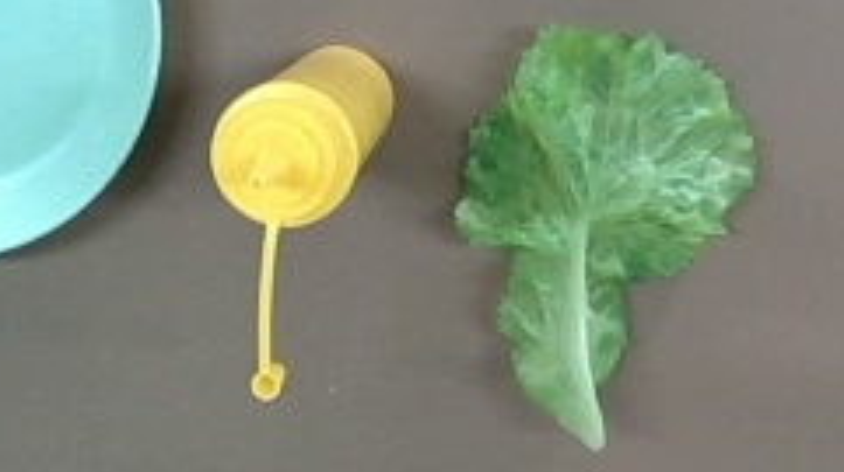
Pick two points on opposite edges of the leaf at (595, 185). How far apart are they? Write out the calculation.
Real size ~ 14.2 cm
Edges: (506, 341), (673, 49)
Size in the image = sqrt((673 - 506)**2 + (341 - 49)**2) = 336 px
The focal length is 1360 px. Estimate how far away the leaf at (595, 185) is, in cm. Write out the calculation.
Distance = focal length * real size / size in the image = 1360 * 14.2 / 336 = 57.5 cm
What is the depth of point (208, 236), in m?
0.590
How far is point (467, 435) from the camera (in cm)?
60.4
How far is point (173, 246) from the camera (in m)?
0.591
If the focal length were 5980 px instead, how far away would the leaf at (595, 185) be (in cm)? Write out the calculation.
Distance = focal length * real size / size in the image = 5980 * 14.2 / 336 = 252.7 cm
